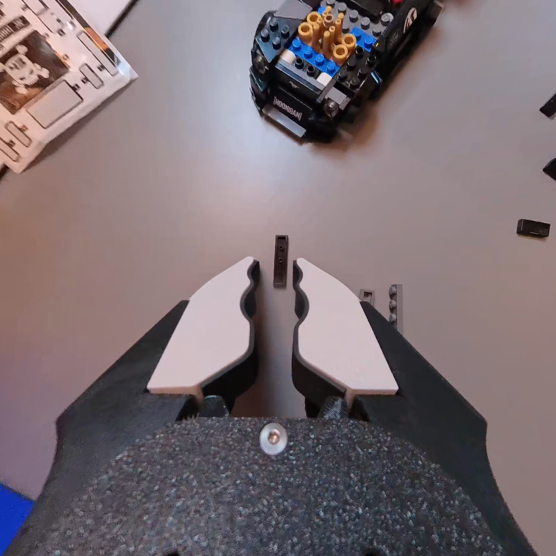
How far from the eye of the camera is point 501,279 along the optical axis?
0.462 feet

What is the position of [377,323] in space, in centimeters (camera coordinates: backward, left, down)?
(-8.4, -3.6, 1.6)

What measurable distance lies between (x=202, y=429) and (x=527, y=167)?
0.221 meters

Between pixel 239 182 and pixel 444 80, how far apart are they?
149mm

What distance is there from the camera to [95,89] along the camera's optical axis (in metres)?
0.157

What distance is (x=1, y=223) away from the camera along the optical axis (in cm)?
15.8

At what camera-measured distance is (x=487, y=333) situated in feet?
0.455

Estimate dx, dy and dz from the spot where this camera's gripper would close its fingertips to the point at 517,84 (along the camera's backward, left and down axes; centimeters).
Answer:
(-0.6, -15.5, -11.5)

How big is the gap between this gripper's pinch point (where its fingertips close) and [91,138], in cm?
15.4

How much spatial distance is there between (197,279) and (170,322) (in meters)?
0.070

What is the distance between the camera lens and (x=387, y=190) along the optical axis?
149mm

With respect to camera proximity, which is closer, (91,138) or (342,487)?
(342,487)

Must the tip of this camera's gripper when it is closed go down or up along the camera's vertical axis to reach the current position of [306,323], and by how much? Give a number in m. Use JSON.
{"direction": "down", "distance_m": 0.026}

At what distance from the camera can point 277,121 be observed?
15.1 cm

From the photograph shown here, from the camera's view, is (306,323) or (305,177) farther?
(305,177)

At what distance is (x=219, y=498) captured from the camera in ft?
0.134

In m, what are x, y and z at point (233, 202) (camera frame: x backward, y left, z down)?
(-0.153, 0.029, -0.049)

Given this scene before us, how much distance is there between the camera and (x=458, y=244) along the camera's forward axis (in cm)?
14.4

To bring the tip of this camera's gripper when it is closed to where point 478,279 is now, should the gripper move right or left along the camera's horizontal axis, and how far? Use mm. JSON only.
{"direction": "right", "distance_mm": 123}

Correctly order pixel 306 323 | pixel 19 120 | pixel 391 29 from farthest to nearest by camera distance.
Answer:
pixel 19 120, pixel 391 29, pixel 306 323

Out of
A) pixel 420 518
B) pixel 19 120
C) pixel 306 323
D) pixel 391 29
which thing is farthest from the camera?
pixel 19 120

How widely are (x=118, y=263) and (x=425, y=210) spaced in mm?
200

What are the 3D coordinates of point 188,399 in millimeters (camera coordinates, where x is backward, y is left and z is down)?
(-60, 23, 32)

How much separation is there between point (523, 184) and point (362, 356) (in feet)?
0.548

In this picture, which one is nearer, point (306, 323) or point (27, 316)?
point (306, 323)

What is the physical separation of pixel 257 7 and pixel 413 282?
0.216m

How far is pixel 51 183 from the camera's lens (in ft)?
0.520
